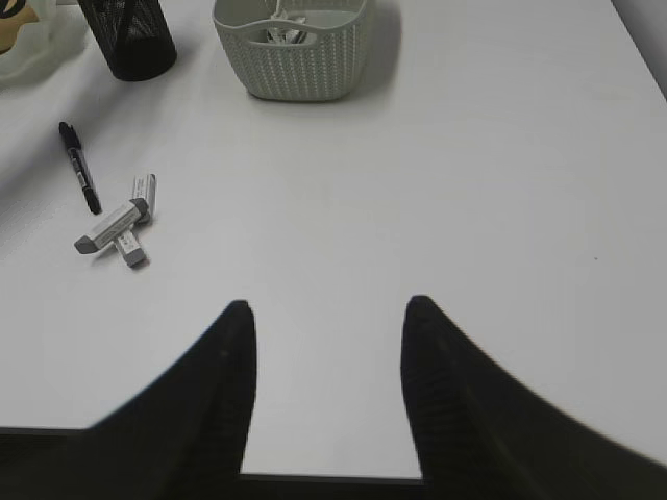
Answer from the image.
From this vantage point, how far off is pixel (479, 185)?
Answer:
17.3 inches.
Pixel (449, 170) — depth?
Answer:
17.9 inches.
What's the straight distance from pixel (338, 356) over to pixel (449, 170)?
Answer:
7.8 inches.
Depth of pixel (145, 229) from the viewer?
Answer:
17.3 inches.
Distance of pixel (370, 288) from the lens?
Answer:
15.2 inches.
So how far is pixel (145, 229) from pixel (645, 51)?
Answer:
21.7 inches.
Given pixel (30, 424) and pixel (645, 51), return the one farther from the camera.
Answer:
Pixel (645, 51).
